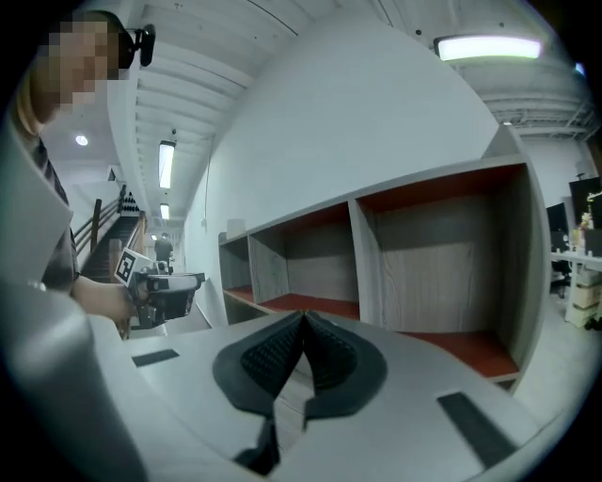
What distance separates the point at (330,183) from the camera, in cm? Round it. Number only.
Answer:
38
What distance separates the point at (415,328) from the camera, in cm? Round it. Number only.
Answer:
23
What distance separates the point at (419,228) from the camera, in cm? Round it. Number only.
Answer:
24
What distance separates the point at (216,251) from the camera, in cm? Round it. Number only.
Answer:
110
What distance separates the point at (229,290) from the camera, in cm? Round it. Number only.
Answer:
58
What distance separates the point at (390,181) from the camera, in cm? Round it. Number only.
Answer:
16
